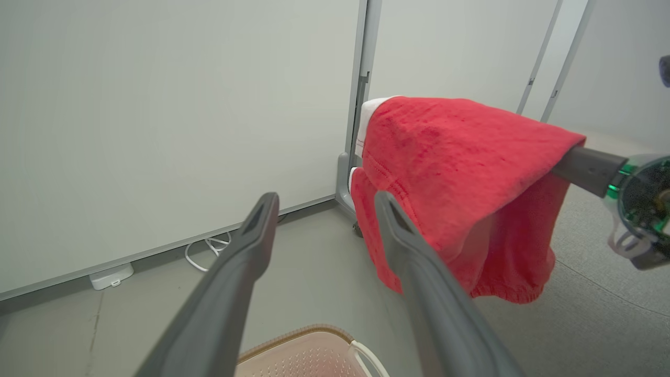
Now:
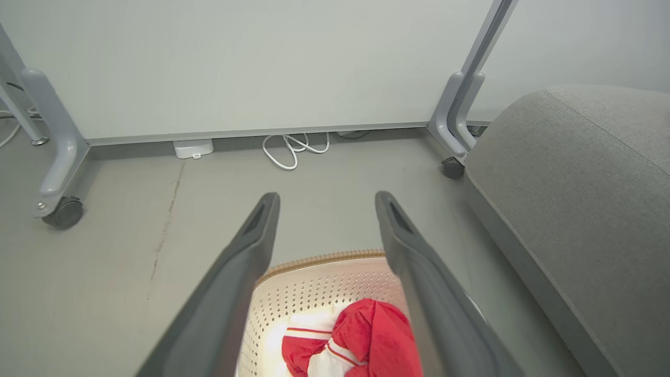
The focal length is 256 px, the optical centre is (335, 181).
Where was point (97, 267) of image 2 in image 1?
out of view
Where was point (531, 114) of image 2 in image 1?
hidden
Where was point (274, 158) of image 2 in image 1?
[197, 264]
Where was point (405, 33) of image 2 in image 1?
[290, 137]
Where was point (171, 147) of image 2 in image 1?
[88, 281]
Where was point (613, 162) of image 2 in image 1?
hidden
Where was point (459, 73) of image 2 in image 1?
[344, 153]
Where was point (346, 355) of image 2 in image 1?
out of view
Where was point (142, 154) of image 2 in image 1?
[55, 295]
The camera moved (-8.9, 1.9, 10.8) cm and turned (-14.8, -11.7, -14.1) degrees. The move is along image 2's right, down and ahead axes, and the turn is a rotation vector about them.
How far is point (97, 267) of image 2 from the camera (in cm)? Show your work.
Same point in image 1: out of view, so can't triangulate
Depth by eye ≈ 44.8 cm
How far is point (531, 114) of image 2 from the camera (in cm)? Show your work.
Same point in image 1: hidden, so can't triangulate
Depth by eye ≈ 45.2 cm
